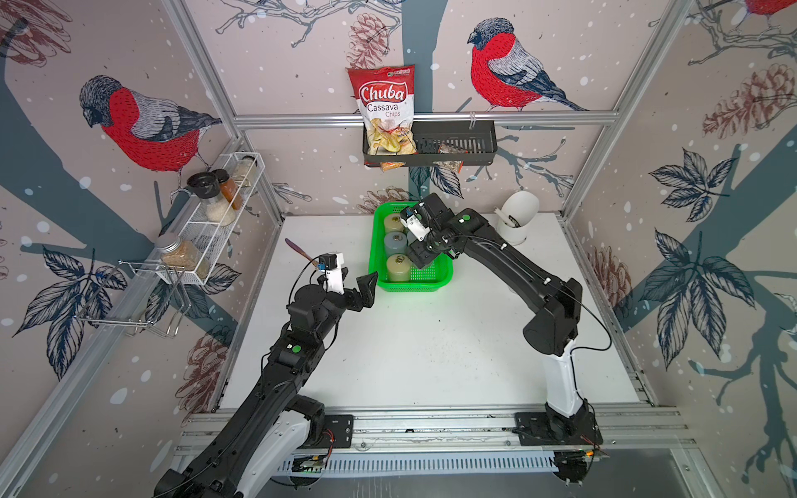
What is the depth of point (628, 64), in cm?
85.3
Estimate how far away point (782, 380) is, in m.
0.559
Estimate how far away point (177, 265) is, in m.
0.614
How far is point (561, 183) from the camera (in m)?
1.202
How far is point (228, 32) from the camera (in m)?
0.783
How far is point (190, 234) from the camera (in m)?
0.728
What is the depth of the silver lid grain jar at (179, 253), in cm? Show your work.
Opposite edges: (175, 268), (183, 238)
Real size ≈ 6.4 cm
Size in pixels = sqrt((183 - 175)^2 + (268 - 238)^2) = 31 px
Focal length ≈ 300 px
Depth = focal length * real size / size in pixels = 300 * 6.4 / 31 = 61.9 cm
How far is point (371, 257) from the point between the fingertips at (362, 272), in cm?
21.9
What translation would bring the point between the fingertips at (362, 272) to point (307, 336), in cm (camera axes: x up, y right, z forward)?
-10.4, -7.7, -18.1
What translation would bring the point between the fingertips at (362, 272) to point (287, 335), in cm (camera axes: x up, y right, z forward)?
-10.7, -12.3, -16.6
